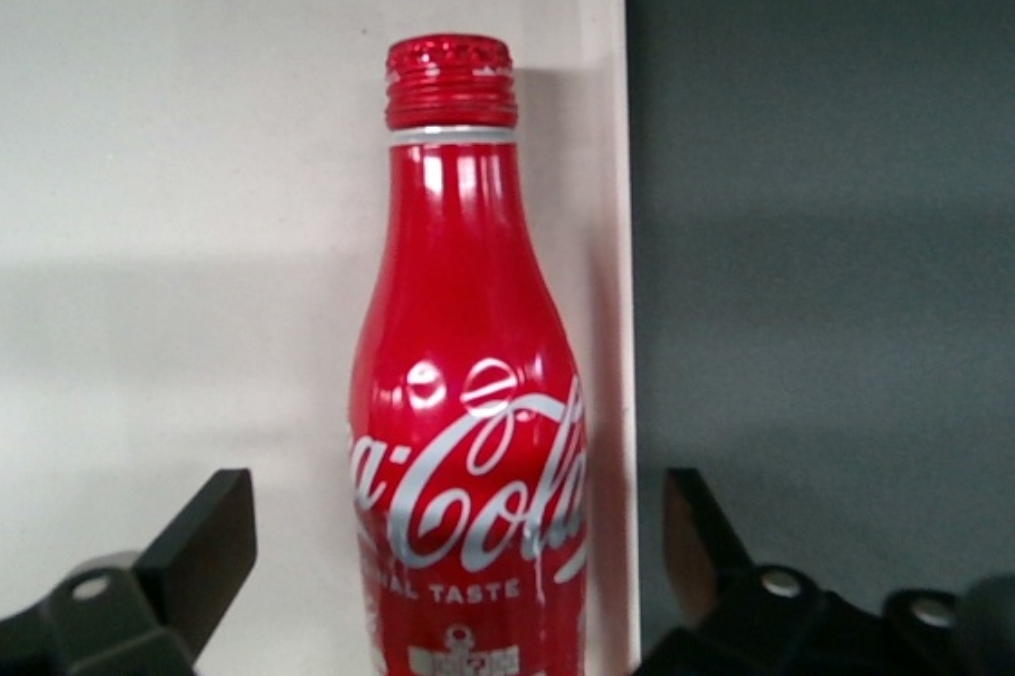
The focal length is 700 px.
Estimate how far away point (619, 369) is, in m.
0.180
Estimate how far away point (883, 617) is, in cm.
9.5
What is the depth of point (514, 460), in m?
0.135
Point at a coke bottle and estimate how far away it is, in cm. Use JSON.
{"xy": [462, 422], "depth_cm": 13.4}
